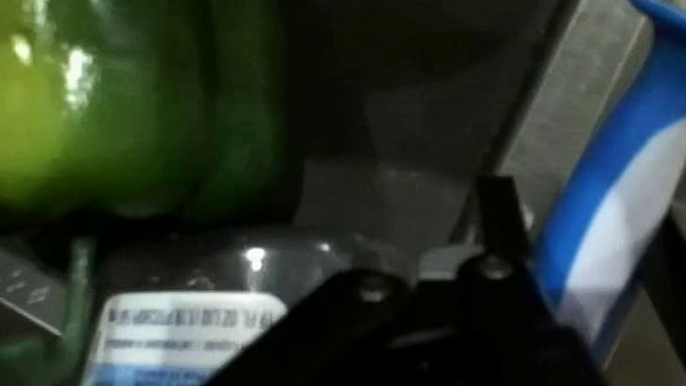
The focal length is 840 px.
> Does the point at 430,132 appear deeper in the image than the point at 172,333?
yes
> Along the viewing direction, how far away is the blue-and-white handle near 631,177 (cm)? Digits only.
14.5
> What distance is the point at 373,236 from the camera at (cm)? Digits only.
22.0
